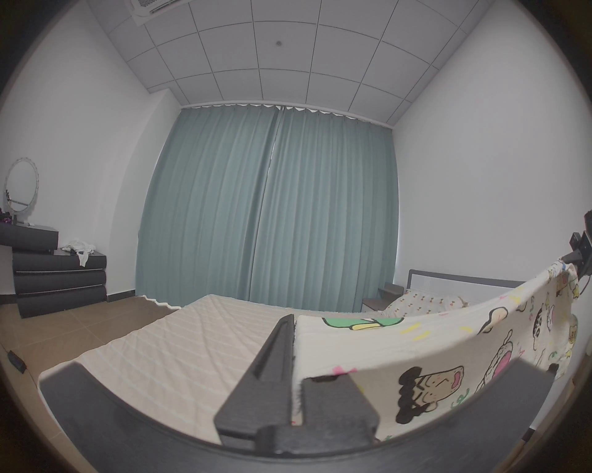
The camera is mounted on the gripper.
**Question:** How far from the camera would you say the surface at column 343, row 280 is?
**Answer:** 1.69 meters.

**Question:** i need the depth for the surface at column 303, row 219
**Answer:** 1.73 meters.

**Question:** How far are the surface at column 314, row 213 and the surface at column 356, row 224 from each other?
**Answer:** 0.50 meters.

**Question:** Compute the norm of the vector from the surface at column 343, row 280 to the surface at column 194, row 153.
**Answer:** 2.44 meters.

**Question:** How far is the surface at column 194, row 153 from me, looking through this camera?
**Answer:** 1.74 meters.

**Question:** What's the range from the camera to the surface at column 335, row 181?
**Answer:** 1.79 meters.

